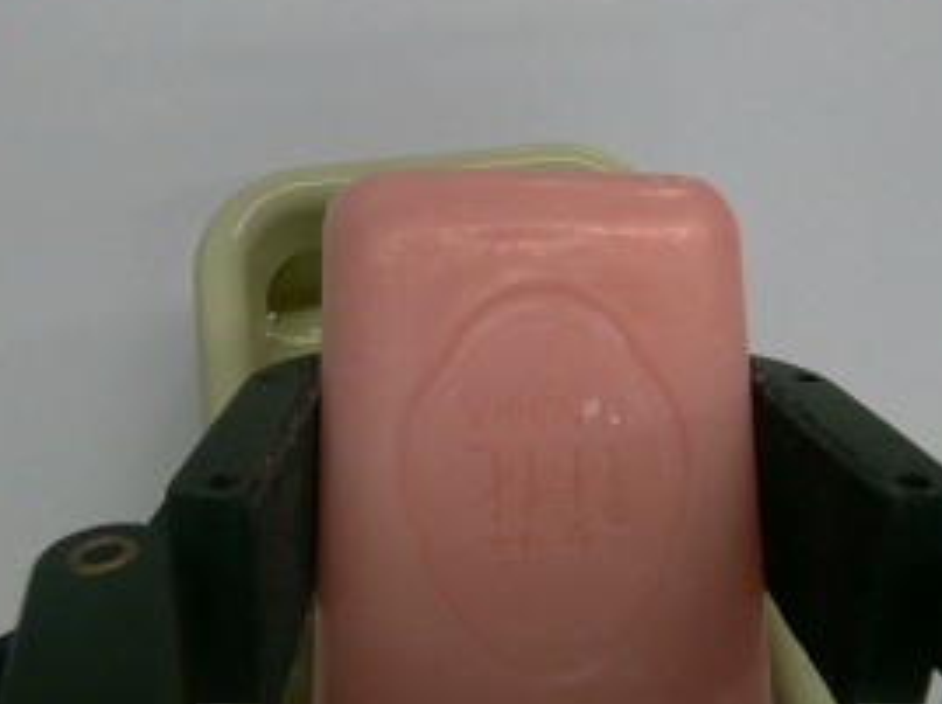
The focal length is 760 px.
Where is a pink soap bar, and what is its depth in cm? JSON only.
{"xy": [544, 656], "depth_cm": 7.8}
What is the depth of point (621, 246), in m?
0.09
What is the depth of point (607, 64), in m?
0.19
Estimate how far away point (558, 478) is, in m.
0.08
